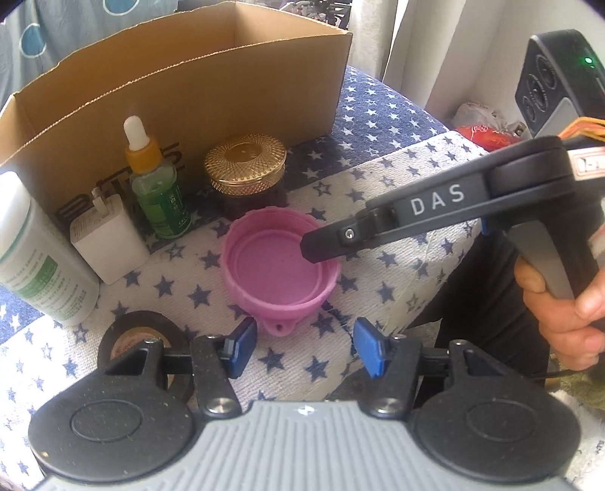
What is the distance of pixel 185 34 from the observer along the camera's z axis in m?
0.251

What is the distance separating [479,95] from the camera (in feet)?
3.879

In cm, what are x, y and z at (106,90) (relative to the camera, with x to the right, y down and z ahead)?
(-24.6, -20.6, 23.9)

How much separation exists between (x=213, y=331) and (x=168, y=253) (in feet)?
0.226

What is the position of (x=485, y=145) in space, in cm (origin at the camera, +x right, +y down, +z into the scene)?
(71.7, -44.3, 88.7)

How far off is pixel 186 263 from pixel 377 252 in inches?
5.50

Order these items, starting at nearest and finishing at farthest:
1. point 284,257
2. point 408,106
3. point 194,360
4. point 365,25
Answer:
point 194,360 < point 284,257 < point 408,106 < point 365,25

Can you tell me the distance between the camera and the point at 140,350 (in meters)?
0.082

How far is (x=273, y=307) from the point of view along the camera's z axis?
141 millimetres

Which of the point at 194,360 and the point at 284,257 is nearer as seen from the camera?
the point at 194,360

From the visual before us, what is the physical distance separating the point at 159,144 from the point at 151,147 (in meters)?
0.030

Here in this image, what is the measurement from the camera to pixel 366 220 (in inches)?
4.76

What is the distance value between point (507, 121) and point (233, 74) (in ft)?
5.500

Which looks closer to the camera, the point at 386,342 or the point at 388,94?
the point at 386,342

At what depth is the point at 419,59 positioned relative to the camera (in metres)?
0.883

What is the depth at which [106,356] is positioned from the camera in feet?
0.445

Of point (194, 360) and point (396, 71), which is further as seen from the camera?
point (396, 71)

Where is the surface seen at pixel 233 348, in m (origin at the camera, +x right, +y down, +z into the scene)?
(-0.027, 0.034, 0.099)

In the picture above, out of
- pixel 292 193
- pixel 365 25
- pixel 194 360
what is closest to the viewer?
pixel 194 360

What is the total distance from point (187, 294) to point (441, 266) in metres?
0.195

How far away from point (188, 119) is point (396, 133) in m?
0.240

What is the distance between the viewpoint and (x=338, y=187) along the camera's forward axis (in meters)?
0.237

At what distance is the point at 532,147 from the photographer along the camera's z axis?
63 mm
